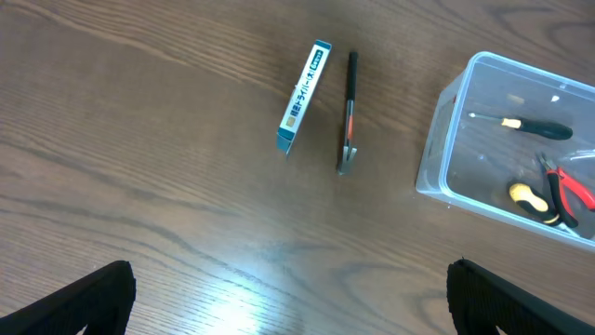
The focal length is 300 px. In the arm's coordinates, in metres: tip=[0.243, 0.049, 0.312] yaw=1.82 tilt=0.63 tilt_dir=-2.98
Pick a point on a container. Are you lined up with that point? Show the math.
Container: pixel (480, 154)
Going straight down, the gripper lands at: (282, 232)
Error right in the image ~ 0.289 m
Error up in the image ~ 0.117 m
Image right, in the arm's axes = (cos(yaw), sin(yaw)) = (cos(1.82), sin(1.82)) = (-0.247, 0.969)
Image up, in the arm's axes = (-sin(yaw), cos(yaw)) = (-0.969, -0.247)
Move = error right * image right + error up * image up = 0.289 * (-0.247, 0.969) + 0.117 * (-0.969, -0.247) = (-0.185, 0.251) m
New position = tip + move = (0.243, 0.049) + (-0.185, 0.251) = (0.058, 0.300) m
Length of the move = sqrt((-0.185)**2 + 0.251**2) = 0.312 m
Lined up (within 0.02 m)? 0.312 >= 0.02, so no
